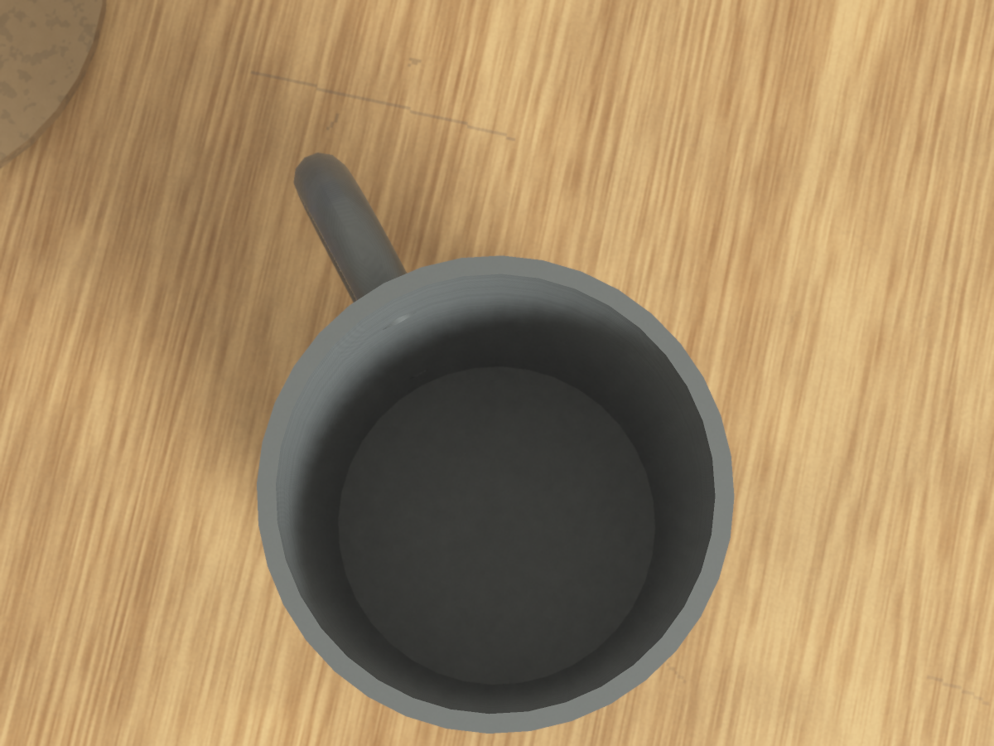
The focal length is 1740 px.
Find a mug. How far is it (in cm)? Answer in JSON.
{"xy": [488, 481], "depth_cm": 38.1}
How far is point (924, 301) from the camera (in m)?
0.390
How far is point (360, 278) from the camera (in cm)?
29.4
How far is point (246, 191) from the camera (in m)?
0.394
